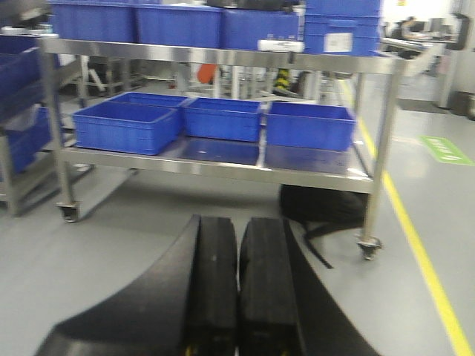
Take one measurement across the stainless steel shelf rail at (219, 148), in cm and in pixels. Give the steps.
True size ~ 141.6 cm
Edges: (54, 139), (386, 158)
Apparent size = sqrt((386 - 54)**2 + (158 - 139)**2) = 333 px
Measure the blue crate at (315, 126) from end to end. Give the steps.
True size ~ 38.4 cm
Edges: (267, 122), (352, 130)
Apparent size = sqrt((352 - 267)**2 + (130 - 122)**2) = 85 px
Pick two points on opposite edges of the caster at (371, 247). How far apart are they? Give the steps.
True size ~ 10.0 cm
Edges: (362, 251), (382, 244)
Apparent size = sqrt((382 - 362)**2 + (251 - 244)**2) = 21 px
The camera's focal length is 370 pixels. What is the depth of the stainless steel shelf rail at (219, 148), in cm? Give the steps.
Depth = focal length * true size / apparent size = 370 * 141.6 / 333 = 157.3 cm
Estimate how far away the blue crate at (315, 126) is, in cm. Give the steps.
Depth = focal length * true size / apparent size = 370 * 38.4 / 85 = 167.2 cm
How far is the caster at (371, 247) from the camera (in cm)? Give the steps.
Depth = focal length * true size / apparent size = 370 * 10.0 / 21 = 176.2 cm
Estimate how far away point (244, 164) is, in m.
1.535
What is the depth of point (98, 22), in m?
1.461
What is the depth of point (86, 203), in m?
2.106
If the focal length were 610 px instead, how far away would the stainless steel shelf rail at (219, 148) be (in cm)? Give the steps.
Depth = focal length * true size / apparent size = 610 * 141.6 / 333 = 259.4 cm
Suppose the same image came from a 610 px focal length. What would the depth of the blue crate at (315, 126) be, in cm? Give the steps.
Depth = focal length * true size / apparent size = 610 * 38.4 / 85 = 275.6 cm
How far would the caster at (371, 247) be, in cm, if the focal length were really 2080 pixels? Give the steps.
Depth = focal length * true size / apparent size = 2080 * 10.0 / 21 = 990.5 cm
